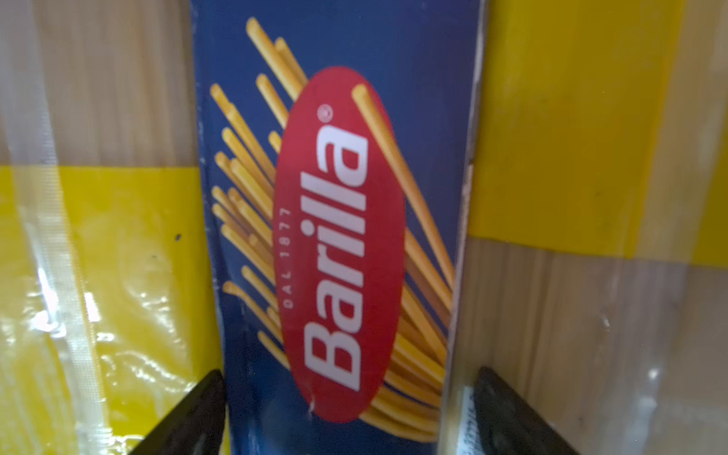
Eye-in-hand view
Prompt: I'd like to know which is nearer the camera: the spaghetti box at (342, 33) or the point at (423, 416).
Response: The spaghetti box at (342, 33) is nearer the lens.

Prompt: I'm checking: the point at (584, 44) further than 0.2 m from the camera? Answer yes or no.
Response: no

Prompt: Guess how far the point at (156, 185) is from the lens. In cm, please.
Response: 8.5 cm from the camera.

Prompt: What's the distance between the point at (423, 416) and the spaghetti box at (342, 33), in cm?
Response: It comes to 9.4 cm.

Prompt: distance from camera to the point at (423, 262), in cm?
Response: Roughly 7.6 cm.

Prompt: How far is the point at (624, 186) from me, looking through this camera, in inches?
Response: Roughly 3.0 in.

